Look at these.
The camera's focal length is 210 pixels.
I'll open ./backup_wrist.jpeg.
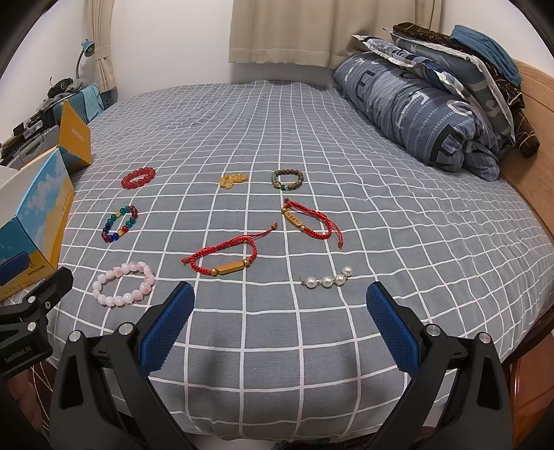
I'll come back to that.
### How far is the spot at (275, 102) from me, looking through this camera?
~832 mm

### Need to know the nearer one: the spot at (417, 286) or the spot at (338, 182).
the spot at (417, 286)

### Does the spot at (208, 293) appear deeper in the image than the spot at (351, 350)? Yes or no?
yes

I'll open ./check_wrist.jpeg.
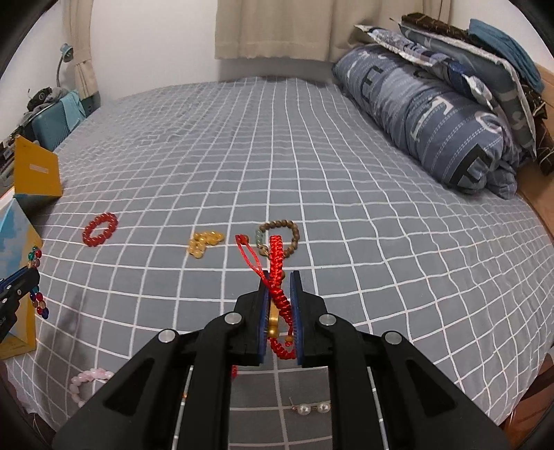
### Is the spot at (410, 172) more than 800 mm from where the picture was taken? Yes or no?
no

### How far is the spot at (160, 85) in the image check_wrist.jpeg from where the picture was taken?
~848 mm

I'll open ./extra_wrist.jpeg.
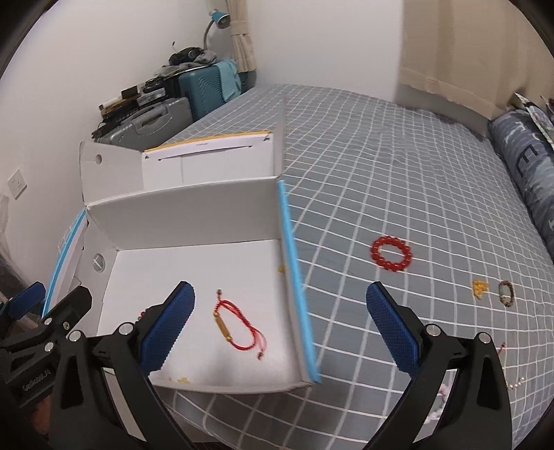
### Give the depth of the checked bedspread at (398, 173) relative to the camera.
~519 mm

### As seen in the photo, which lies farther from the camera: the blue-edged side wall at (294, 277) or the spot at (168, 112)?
the spot at (168, 112)

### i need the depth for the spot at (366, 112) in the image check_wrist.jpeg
~735 mm

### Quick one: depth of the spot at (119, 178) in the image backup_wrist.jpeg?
~349 mm

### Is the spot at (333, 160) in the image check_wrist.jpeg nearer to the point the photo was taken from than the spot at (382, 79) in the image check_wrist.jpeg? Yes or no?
yes

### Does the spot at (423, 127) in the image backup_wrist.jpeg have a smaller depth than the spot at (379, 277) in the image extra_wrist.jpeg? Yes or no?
no

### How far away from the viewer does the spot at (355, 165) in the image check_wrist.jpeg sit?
~427 mm

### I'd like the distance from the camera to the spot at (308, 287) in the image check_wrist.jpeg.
~222 mm

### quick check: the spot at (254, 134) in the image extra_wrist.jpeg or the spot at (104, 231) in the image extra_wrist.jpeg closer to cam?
the spot at (104, 231) in the image extra_wrist.jpeg

